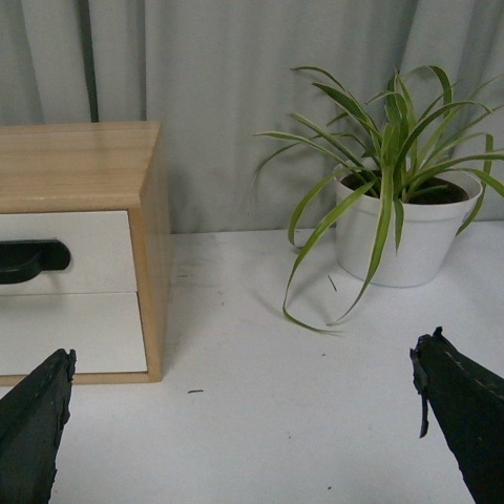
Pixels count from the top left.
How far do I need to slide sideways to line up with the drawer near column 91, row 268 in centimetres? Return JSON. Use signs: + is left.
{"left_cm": 9.3}

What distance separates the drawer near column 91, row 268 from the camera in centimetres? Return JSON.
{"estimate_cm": 35.1}

